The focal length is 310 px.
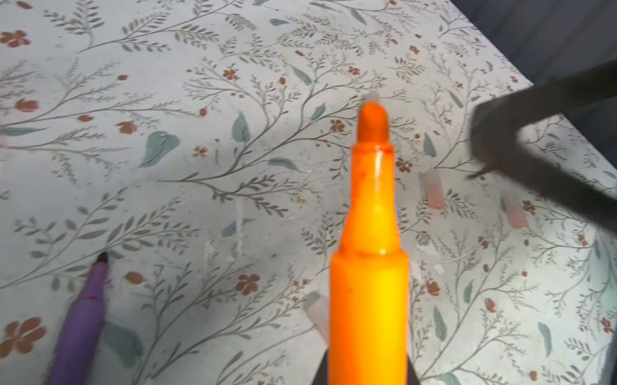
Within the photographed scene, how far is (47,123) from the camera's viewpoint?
23.7 cm

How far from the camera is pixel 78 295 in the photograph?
18.4cm

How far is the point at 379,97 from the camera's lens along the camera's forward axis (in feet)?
1.120

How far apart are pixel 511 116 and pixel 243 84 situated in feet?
0.841

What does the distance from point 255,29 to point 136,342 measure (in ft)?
0.934

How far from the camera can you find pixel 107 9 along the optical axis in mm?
301

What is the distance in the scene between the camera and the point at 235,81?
300 millimetres

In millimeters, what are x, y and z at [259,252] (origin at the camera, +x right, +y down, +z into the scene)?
(-31, 39, 227)

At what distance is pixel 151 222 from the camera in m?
0.220

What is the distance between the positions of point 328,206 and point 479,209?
0.165 meters

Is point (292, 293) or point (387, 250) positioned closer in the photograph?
point (387, 250)

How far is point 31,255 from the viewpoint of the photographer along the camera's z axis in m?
0.198

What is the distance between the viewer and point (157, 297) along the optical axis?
0.200 metres

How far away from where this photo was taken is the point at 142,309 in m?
0.196

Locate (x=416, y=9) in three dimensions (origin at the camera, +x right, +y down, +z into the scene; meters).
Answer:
(0.179, -0.281, 0.484)

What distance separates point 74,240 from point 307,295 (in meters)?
0.138

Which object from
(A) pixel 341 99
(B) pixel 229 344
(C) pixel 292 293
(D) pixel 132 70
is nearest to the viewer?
(B) pixel 229 344

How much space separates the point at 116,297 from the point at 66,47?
18.9 cm

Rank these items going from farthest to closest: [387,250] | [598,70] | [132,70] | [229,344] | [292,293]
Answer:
1. [132,70]
2. [292,293]
3. [229,344]
4. [598,70]
5. [387,250]

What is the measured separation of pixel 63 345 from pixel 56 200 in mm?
83

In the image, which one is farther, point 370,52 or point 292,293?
point 370,52

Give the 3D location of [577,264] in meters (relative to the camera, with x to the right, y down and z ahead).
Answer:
(0.293, 0.075, 0.297)

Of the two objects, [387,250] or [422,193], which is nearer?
[387,250]
